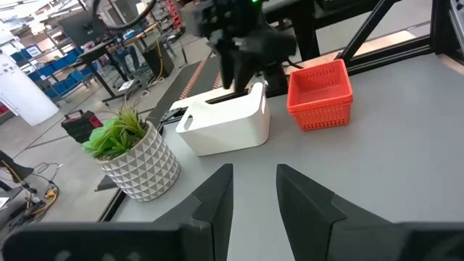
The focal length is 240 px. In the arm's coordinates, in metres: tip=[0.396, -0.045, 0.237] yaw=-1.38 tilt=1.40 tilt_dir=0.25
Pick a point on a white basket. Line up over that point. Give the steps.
White basket: at (226, 127)
Spot straight below the gripper: below the image
Offset right in the image ≈ -0.083 m
Offset up in the image ≈ 0.356 m
Image right, in the arm's axes = (cos(yaw), sin(yaw)) = (cos(-1.38), sin(-1.38)) = (0.190, -0.982)
Image up, in the arm's axes = (-sin(yaw), cos(yaw)) = (0.982, 0.190)
Move = offset right × image right + offset up × image up = -0.083 × (0.190, -0.982) + 0.356 × (0.982, 0.190) = (0.334, 0.149) m
Target = tip + move = (0.396, -0.045) + (0.334, 0.149) = (0.730, 0.104) m
Length of the move = √(0.334² + 0.149²) = 0.366 m
Already lined up (within 0.02 m)? 0.366 ≥ 0.02, so no
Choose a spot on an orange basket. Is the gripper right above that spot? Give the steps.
Orange basket: at (316, 105)
Spot straight below the gripper: below the image
Offset right in the image ≈ 0.103 m
Offset up in the image ≈ 0.334 m
Image right, in the arm's axes = (cos(yaw), sin(yaw)) = (cos(-1.38), sin(-1.38)) = (0.190, -0.982)
Image up, in the arm's axes = (-sin(yaw), cos(yaw)) = (0.982, 0.190)
Move = offset right × image right + offset up × image up = 0.103 × (0.190, -0.982) + 0.334 × (0.982, 0.190) = (0.348, -0.038) m
Target = tip + move = (0.396, -0.045) + (0.348, -0.038) = (0.744, -0.083) m
Length of the move = √(0.348² + (-0.038)²) = 0.350 m
Lined up (within 0.02 m)? 0.350 ≥ 0.02, so no
